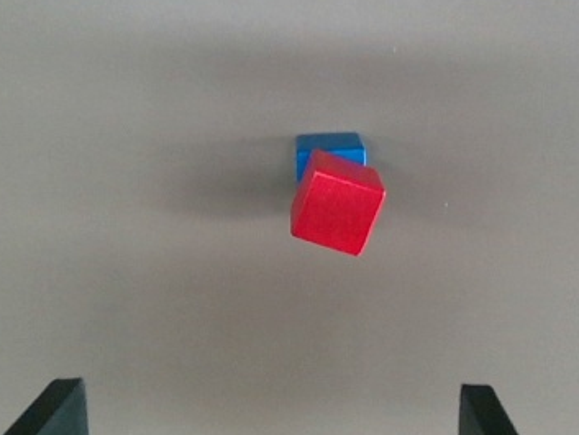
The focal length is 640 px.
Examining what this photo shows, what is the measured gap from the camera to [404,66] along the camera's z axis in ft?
1.540

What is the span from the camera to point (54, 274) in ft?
1.757

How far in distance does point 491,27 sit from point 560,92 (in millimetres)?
77

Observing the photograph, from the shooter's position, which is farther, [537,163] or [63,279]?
[63,279]

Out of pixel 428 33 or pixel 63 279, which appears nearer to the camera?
pixel 428 33

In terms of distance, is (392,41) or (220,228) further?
(220,228)

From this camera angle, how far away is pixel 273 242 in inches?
20.65

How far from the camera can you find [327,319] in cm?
55.1

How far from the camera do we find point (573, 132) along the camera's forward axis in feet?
1.600

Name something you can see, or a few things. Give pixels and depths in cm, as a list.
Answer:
- blue block [332,145]: 46.7 cm
- red block [337,204]: 40.7 cm

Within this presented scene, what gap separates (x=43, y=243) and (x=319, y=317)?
0.234 m

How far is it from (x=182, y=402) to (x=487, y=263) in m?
0.294

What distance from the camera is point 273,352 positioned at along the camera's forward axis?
0.563 m

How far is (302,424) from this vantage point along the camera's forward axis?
0.591 metres

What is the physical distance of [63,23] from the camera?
0.459 meters

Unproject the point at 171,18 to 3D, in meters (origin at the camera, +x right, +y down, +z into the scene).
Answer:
(-0.086, -0.145, 0.458)

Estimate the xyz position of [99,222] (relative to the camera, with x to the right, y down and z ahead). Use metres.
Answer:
(-0.152, 0.003, 0.518)

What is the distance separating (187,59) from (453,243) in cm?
25.9
